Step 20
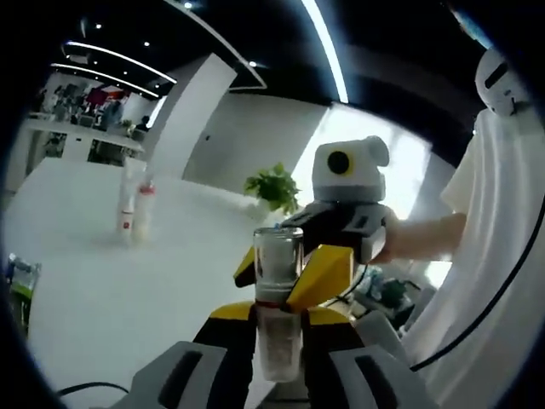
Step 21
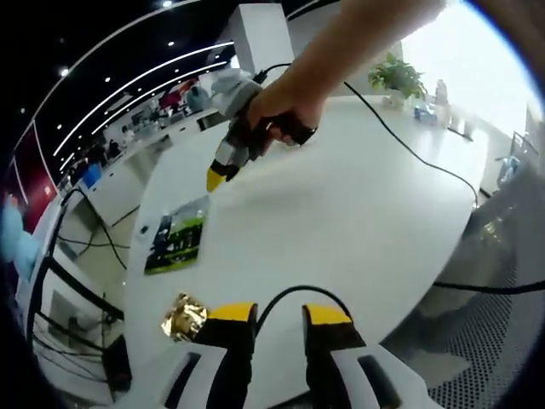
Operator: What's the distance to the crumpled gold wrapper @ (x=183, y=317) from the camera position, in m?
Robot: 0.17 meters from the camera.
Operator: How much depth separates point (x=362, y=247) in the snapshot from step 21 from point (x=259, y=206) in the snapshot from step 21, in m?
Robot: Close to 0.09 meters.
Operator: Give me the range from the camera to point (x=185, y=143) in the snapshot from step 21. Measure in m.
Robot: Somewhere near 0.77 meters.
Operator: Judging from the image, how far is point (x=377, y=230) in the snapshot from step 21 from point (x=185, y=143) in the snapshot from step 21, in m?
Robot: roughly 0.94 meters
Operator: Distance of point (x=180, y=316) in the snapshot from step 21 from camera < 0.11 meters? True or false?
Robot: False.
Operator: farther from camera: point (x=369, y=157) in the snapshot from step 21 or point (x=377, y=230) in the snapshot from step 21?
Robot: Point (x=369, y=157) in the snapshot from step 21, I'd say.
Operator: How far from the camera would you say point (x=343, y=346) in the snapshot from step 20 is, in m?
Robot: 0.06 meters, roughly.
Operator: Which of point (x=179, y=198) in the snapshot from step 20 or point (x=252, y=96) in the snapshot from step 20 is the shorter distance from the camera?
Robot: Point (x=179, y=198) in the snapshot from step 20 is closer to the camera.
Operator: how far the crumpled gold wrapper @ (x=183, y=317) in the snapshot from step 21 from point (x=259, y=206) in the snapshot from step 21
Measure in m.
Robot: approx 0.20 meters
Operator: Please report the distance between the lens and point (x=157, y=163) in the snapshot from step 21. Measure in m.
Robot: The depth is 0.67 meters.
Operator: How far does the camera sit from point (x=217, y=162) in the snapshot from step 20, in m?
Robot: 2.99 meters, roughly.
